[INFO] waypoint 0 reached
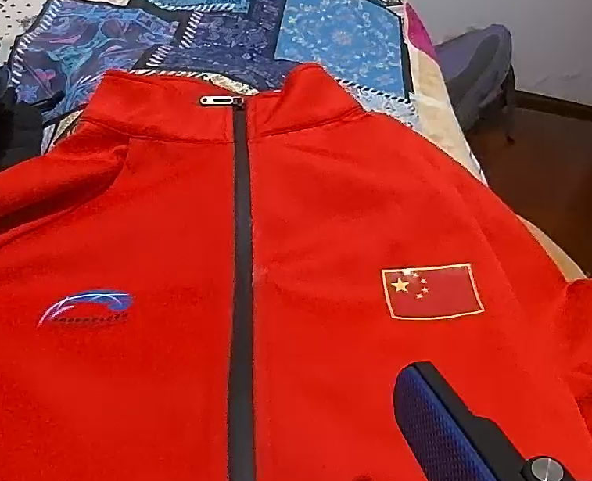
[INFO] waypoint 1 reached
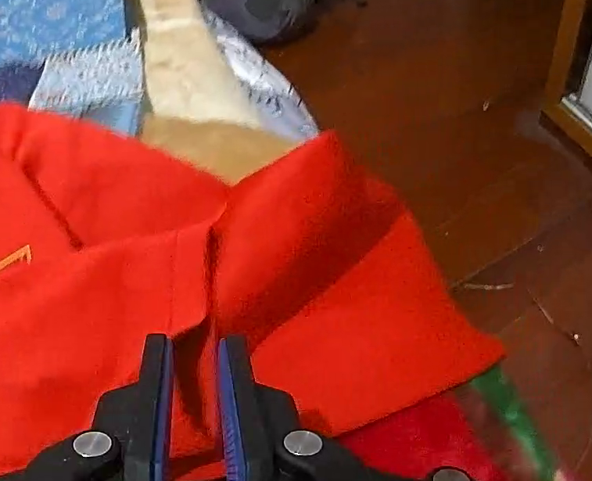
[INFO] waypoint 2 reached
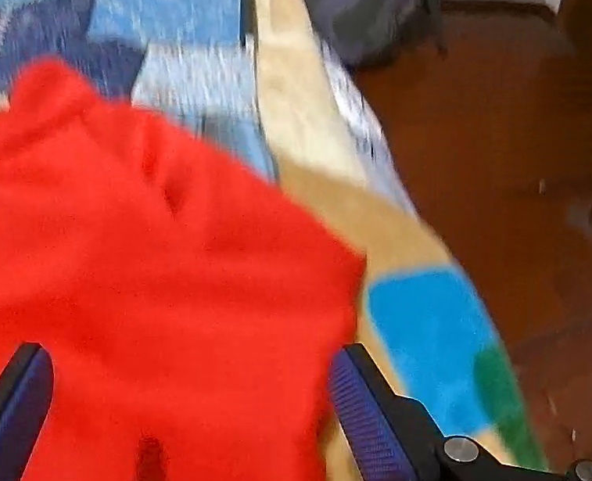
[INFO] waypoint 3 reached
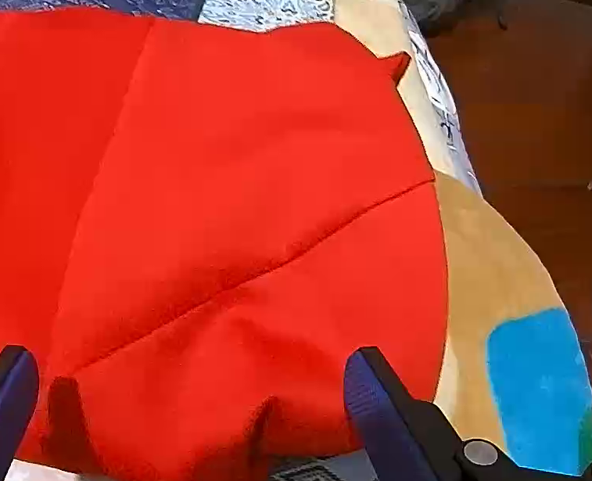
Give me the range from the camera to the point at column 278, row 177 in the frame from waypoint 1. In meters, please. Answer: 0.216 m
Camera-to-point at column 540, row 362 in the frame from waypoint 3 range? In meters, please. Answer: 0.211 m
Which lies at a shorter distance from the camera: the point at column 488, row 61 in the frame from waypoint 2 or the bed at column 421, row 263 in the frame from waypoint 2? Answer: the bed at column 421, row 263 in the frame from waypoint 2
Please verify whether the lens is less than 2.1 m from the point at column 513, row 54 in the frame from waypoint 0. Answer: yes
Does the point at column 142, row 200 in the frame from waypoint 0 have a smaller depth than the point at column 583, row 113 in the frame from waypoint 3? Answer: yes
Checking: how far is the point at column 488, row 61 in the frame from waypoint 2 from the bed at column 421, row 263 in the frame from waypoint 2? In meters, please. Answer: 1.447 m
